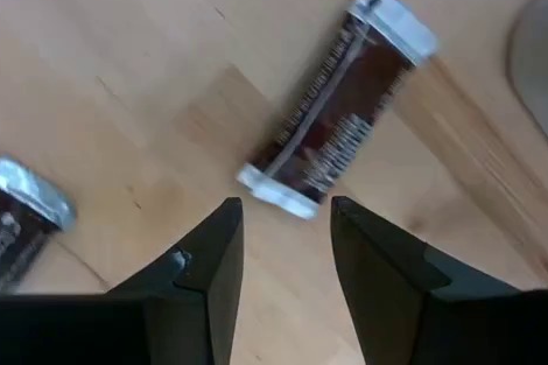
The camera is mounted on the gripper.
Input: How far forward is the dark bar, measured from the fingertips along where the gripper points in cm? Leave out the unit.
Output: 2.9
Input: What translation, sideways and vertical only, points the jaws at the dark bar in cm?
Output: 1.6 to the right; 2.5 up
